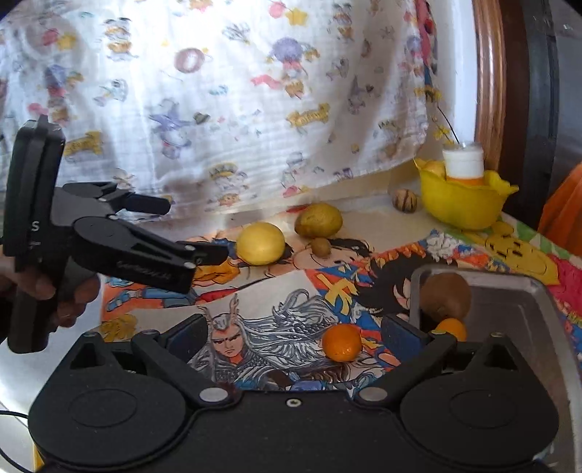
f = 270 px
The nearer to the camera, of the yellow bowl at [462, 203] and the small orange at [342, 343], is the small orange.
